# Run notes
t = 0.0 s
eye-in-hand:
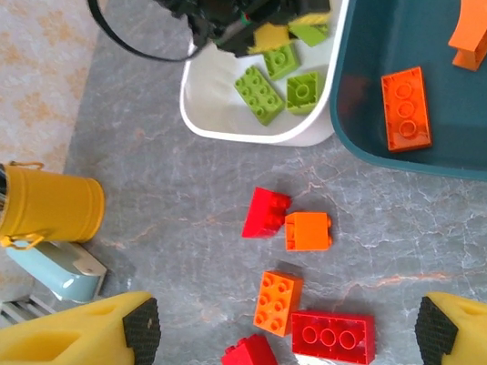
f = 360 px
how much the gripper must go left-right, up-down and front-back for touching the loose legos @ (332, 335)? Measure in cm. right 3.6 cm, then down 16.4 cm, then forward 12.7 cm
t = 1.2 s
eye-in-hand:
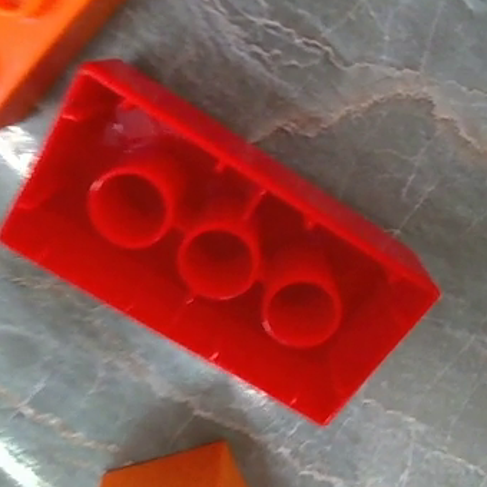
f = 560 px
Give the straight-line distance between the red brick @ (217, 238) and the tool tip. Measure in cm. 3.8 cm
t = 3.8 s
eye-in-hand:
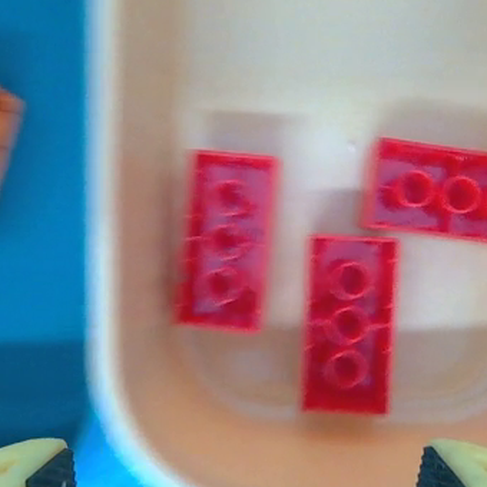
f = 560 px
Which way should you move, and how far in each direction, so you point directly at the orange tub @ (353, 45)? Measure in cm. right 4.2 cm, then up 5.1 cm
